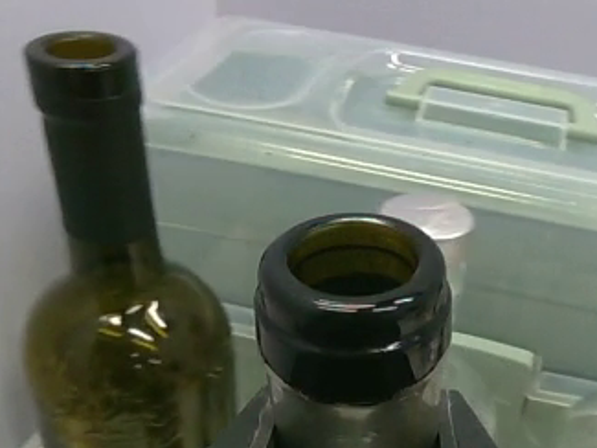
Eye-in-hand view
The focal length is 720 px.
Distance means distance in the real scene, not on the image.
The vector from the point at (423, 122) to the point at (461, 70) has a length of 7.8 cm.
In this image, the depth of the point at (8, 344) is roughly 47.8 cm.
The segment joining the point at (173, 401) and the point at (193, 401) has a length of 0.8 cm.
